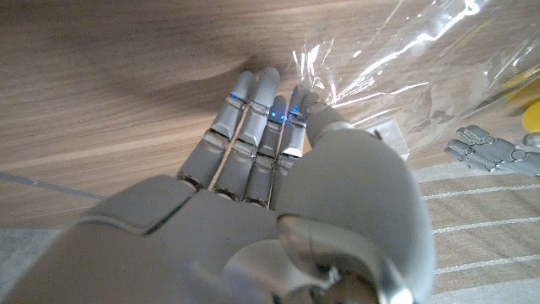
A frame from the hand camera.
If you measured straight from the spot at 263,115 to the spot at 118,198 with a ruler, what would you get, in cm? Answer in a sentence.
From the spot at 263,115 to the spot at 118,198 it is 8.3cm.

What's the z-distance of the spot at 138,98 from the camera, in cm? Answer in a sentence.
In camera coordinates, the spot at 138,98 has a depth of 14.8cm.

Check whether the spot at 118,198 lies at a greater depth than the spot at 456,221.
no

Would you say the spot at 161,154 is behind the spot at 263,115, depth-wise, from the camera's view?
yes

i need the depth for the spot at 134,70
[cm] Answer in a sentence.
The spot at 134,70 has a depth from the camera of 12.6cm.

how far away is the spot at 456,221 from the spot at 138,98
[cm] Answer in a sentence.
The real-world distance between the spot at 138,98 and the spot at 456,221 is approximately 94.2cm.

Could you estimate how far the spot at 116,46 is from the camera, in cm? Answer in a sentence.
By my estimate, the spot at 116,46 is 11.0cm from the camera.

